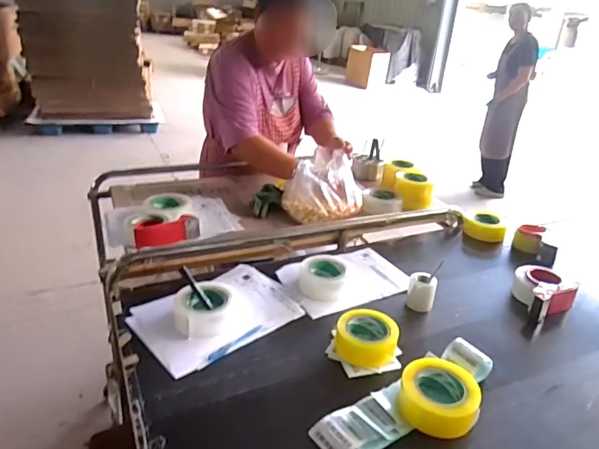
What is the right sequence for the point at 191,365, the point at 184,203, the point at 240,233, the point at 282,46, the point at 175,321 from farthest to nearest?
1. the point at 282,46
2. the point at 184,203
3. the point at 240,233
4. the point at 175,321
5. the point at 191,365

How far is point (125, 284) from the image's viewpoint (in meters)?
1.031

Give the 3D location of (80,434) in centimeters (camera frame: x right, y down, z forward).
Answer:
(-72.4, 69.5, 157.2)

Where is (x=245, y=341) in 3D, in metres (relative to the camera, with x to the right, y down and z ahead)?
(-0.102, 0.223, 0.886)

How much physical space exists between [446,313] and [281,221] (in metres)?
0.542

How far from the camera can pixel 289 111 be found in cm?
163.2

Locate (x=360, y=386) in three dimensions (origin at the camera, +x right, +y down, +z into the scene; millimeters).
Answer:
(105, 278, 787)

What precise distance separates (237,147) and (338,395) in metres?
0.869

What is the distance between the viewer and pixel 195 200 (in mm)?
1347

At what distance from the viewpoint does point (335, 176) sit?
1352 millimetres

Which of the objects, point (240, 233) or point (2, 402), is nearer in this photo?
point (240, 233)

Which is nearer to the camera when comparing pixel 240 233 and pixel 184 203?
pixel 240 233

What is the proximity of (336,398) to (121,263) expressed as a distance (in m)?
0.573

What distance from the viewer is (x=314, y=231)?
4.122ft

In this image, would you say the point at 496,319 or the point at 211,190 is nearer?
the point at 496,319

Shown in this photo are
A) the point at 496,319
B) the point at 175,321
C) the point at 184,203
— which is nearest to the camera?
the point at 175,321

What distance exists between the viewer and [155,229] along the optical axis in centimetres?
110.6

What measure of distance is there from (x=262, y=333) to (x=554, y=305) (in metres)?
0.714

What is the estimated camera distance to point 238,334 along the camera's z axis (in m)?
0.900

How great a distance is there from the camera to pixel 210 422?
707mm

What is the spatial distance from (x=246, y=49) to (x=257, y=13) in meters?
0.130

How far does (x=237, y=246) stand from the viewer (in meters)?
1.159
